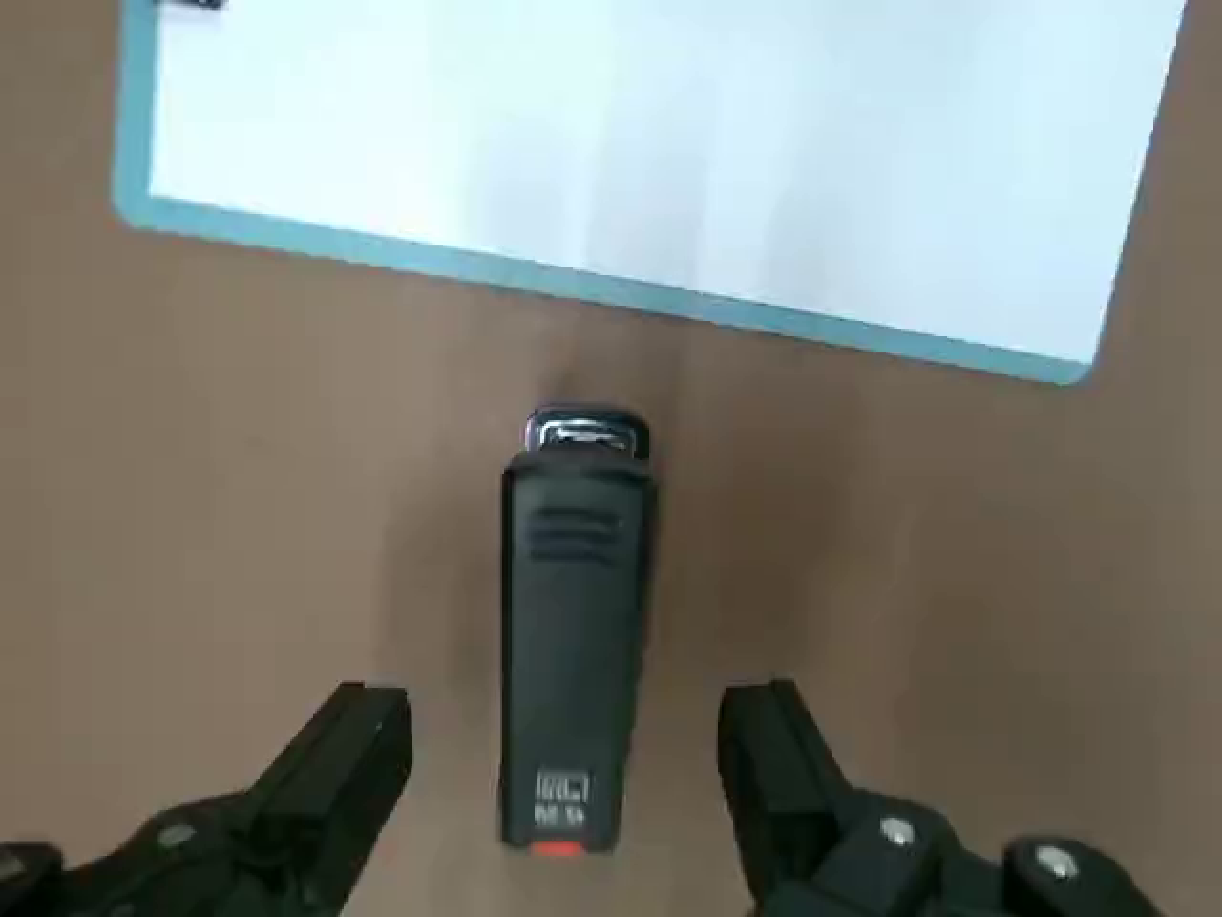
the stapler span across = 4 cm.
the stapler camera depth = 18 cm.
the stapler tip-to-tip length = 13 cm.
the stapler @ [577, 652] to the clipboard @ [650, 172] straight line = 14 cm.
